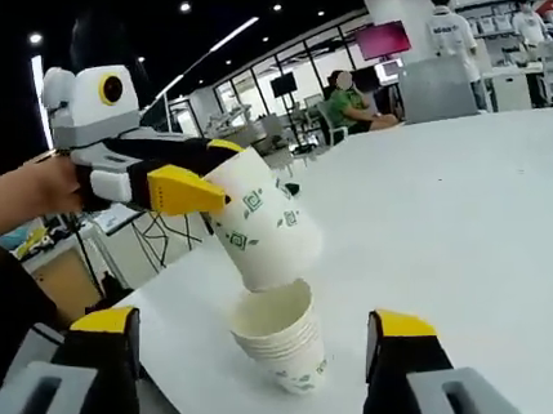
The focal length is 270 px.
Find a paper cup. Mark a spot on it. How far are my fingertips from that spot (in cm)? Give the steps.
Where the fingertips would meet: at (274, 291), depth ≈ 12.8 cm
Paper cup: at (268, 236), depth ≈ 16.4 cm
Forward = object depth − fingertip depth = 16.4 − 12.8 = 3.6 cm
Right of the fingertips ≈ -0.1 cm
Down from the fingertips ≈ -2.1 cm
Straight-line distance = √(forward² + right² + down²) = √(3.6² + (-0.1)² + (-2.1)²) = 4.2 cm
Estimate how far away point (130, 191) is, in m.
0.17
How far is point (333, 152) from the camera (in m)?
1.08
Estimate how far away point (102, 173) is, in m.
0.17
